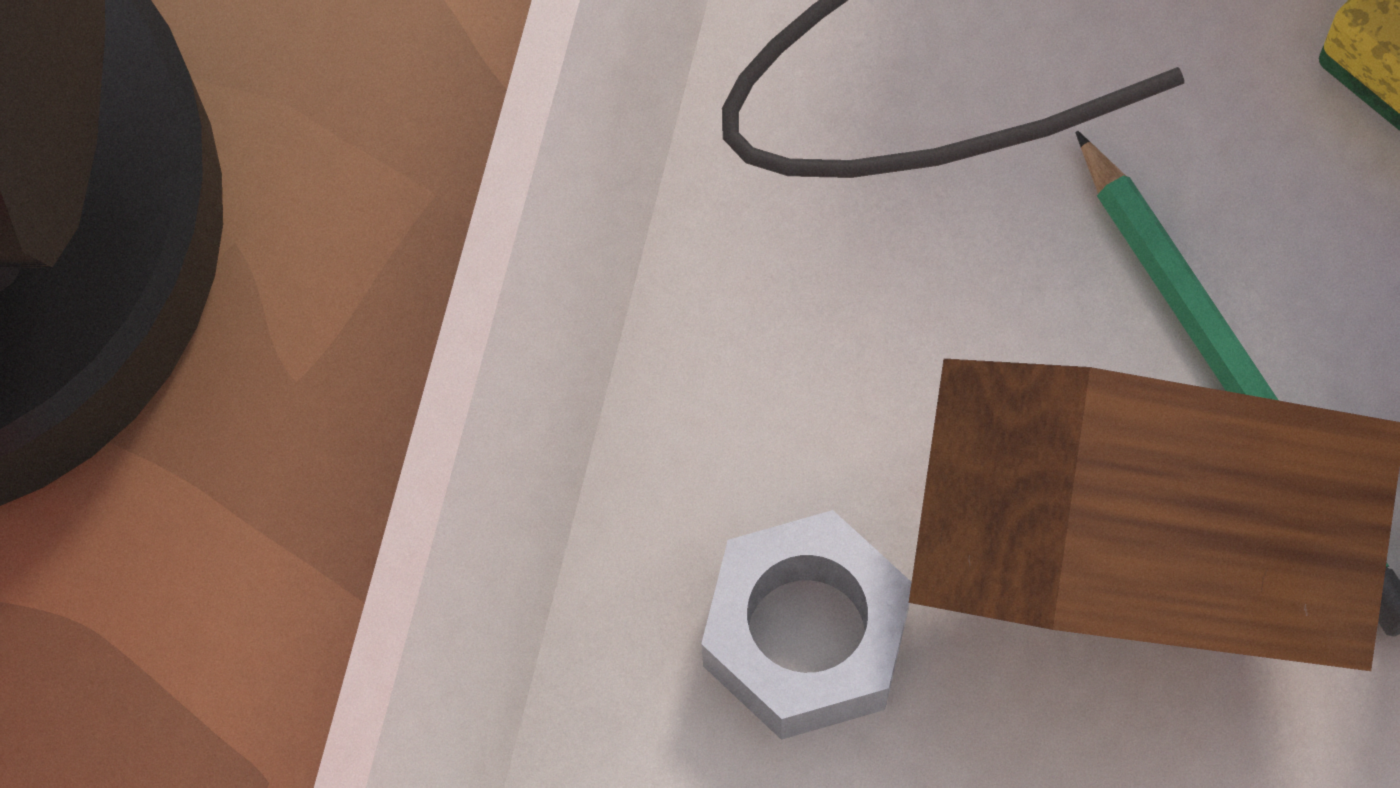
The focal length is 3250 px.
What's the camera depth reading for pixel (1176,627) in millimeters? 603 mm
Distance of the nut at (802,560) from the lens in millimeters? 660 mm
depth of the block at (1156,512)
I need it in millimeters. 600 mm
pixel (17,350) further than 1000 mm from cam nope
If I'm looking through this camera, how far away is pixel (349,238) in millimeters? 704 mm
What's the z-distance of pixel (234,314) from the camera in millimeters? 699 mm
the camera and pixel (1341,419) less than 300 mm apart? nope
